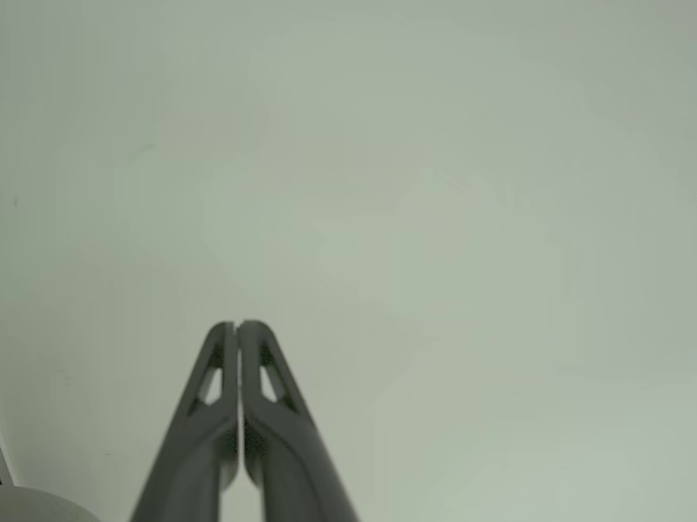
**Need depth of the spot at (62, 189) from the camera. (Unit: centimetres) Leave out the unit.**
58.7

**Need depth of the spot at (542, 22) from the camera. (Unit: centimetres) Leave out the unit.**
61.0

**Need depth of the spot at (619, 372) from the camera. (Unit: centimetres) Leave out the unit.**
86.8

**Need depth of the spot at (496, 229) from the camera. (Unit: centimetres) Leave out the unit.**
72.1

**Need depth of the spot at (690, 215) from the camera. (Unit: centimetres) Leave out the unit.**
75.2

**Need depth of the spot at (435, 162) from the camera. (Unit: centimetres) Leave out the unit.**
66.3

